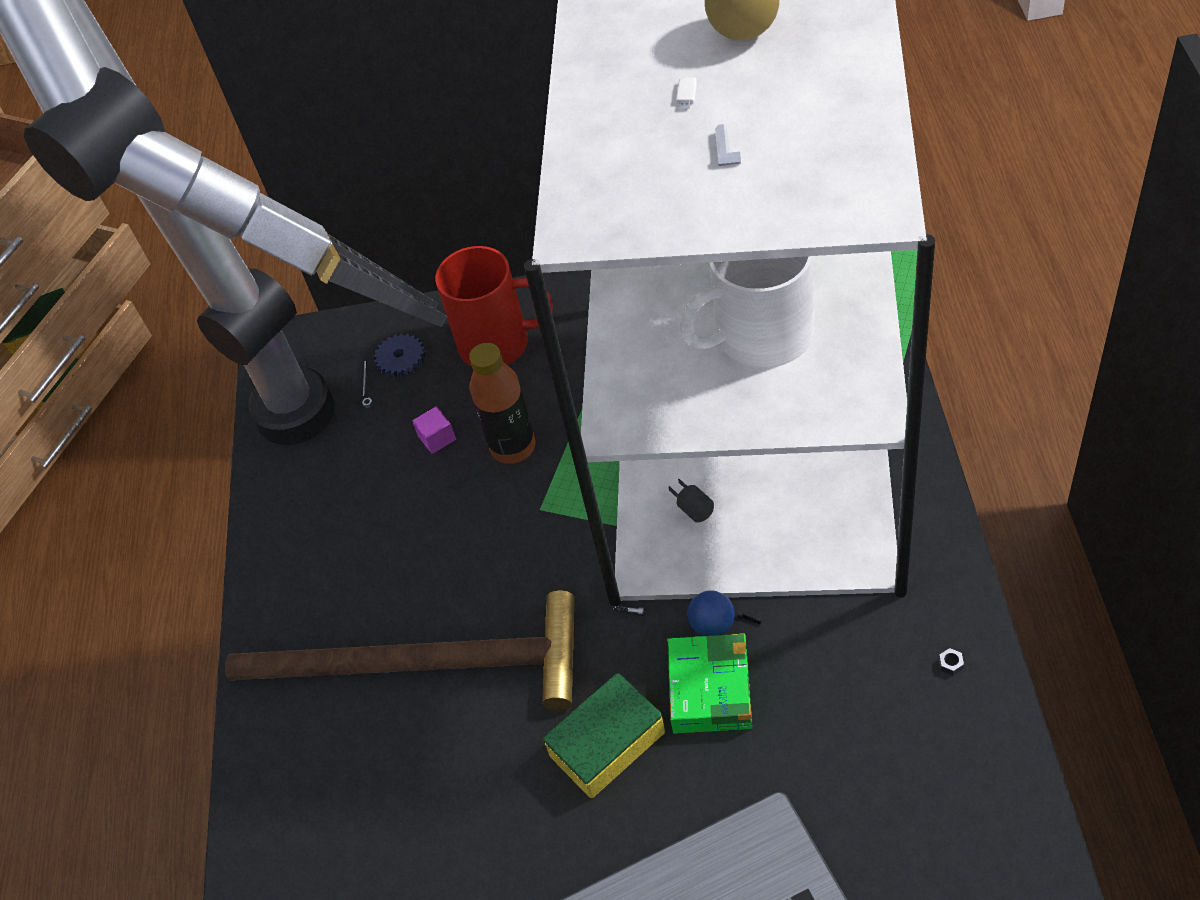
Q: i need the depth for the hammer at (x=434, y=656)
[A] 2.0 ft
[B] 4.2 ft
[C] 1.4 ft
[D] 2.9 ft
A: [B] 4.2 ft
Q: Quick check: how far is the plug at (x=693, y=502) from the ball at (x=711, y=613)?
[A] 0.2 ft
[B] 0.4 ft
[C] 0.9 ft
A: [B] 0.4 ft
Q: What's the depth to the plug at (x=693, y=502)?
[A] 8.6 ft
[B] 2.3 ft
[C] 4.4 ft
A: [C] 4.4 ft
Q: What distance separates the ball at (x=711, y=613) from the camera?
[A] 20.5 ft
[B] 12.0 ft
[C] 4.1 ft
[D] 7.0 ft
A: [C] 4.1 ft
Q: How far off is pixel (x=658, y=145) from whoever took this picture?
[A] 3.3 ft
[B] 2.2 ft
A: [A] 3.3 ft
